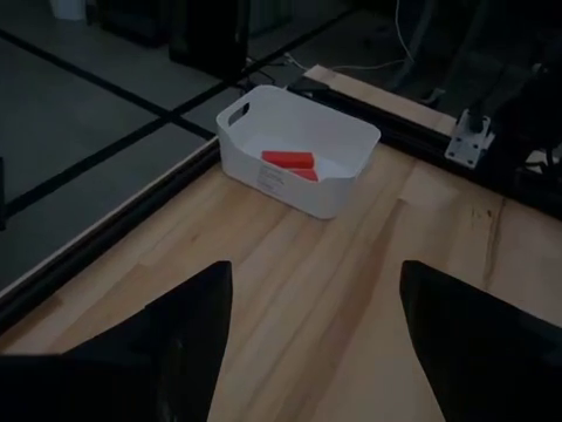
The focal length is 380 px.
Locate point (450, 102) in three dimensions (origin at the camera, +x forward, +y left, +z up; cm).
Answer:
(248.1, -111.3, 71.3)

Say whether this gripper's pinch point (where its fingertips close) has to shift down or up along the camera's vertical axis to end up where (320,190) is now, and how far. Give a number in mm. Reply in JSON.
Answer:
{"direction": "up", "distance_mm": 45}

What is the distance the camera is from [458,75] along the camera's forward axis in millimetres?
2494

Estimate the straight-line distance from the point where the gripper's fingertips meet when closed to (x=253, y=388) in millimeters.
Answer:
275

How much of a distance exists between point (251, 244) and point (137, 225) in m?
0.139

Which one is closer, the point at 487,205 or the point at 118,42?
the point at 487,205

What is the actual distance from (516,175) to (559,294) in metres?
0.203

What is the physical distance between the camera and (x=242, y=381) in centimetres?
34.6

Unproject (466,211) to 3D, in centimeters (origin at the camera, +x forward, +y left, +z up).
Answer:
(55.5, -27.4, -0.1)

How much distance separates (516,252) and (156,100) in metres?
2.109

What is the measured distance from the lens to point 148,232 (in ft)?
1.483

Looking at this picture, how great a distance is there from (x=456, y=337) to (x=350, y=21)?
3.807m

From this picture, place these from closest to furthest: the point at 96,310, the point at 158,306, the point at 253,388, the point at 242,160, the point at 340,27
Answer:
the point at 158,306 → the point at 253,388 → the point at 96,310 → the point at 242,160 → the point at 340,27

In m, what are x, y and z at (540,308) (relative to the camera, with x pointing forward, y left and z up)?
(0.447, -0.311, -0.117)

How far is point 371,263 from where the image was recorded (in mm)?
464

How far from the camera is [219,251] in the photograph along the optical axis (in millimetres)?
446

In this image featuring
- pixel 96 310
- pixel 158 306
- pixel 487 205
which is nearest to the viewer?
pixel 158 306

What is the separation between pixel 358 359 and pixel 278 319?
0.090 meters

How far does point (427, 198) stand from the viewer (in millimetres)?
563

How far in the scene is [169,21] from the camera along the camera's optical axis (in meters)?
2.498

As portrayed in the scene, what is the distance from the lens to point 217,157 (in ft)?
1.816

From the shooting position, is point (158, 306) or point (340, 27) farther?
point (340, 27)

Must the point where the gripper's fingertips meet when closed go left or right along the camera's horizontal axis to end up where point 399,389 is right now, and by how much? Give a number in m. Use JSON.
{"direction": "right", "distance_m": 0.103}

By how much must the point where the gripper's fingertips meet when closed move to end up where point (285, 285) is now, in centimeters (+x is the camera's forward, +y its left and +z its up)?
(31.5, 0.6, -6.3)

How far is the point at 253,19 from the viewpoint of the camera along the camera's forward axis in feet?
9.709

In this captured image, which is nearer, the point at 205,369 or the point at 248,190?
the point at 205,369

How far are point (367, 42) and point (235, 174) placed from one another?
2.951 meters
